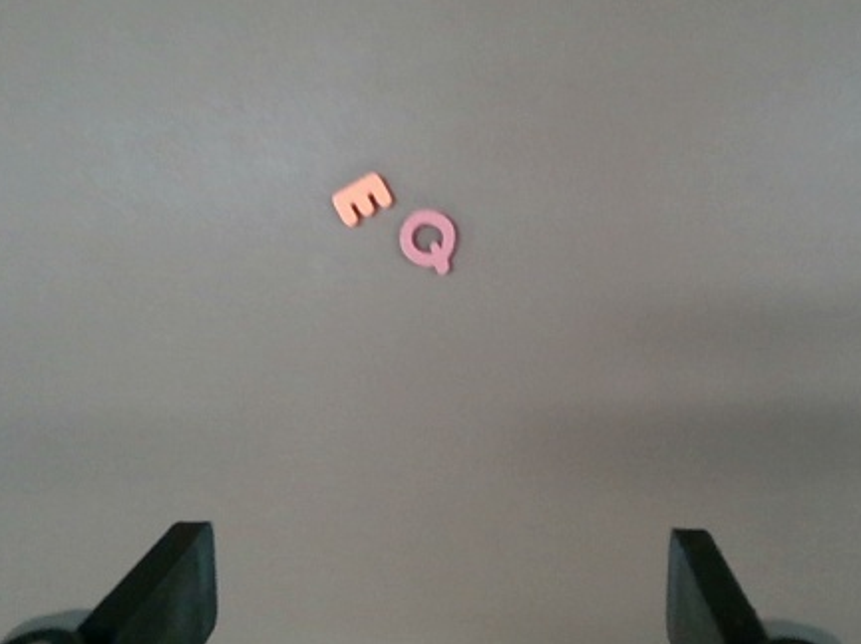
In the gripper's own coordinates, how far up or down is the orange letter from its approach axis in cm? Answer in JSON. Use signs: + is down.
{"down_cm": -8.0}
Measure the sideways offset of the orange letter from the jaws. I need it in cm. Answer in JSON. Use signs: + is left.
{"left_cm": 6.8}
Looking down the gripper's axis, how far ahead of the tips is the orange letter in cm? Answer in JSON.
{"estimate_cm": 29.7}
